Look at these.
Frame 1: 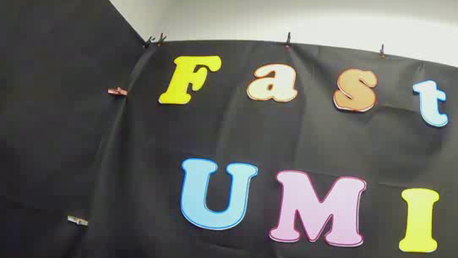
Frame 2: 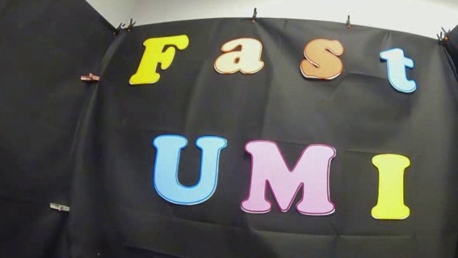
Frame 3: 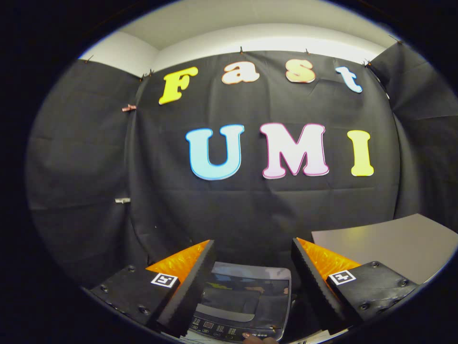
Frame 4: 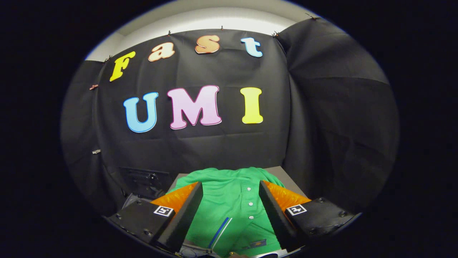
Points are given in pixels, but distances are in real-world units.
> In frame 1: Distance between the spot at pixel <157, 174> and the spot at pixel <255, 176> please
roughly 454 millimeters
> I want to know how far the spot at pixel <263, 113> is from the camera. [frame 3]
I'd say 767 millimeters.
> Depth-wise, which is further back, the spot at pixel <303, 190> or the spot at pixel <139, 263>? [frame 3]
The spot at pixel <139, 263> is further.
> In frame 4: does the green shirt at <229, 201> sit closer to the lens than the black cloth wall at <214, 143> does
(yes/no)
yes
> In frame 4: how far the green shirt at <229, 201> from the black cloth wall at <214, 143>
It's about 602 millimeters.
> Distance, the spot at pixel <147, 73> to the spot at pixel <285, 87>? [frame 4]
~1109 millimeters
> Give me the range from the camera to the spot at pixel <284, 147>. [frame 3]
Depth: 730 millimeters.
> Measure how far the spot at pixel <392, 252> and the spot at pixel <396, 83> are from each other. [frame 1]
~900 millimeters
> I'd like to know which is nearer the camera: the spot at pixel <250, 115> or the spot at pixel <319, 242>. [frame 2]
The spot at pixel <319, 242> is closer.
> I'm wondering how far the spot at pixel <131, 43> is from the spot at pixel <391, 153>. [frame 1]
approx 1654 millimeters
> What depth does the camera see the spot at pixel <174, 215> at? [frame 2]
It's 978 millimeters away.
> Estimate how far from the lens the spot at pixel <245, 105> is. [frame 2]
I'd say 1117 millimeters.
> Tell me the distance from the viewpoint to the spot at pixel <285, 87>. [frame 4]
Looks like 807 millimeters.
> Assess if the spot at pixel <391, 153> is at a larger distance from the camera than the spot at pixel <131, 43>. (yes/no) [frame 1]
no
